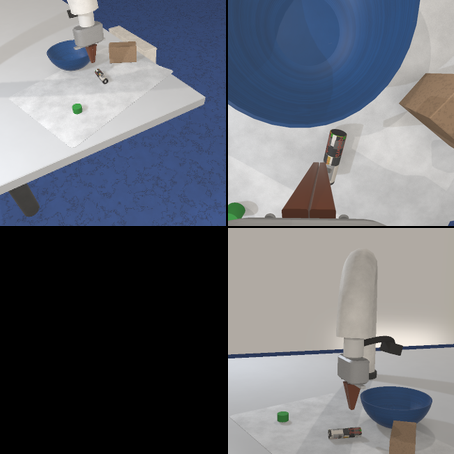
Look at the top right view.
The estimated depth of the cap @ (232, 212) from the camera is 19.5cm.
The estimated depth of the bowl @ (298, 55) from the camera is 15.7cm.
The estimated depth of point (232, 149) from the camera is 18.6cm.
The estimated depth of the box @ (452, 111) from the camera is 12.5cm.
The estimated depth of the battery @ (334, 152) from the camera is 17.3cm.
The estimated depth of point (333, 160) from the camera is 17.6cm.
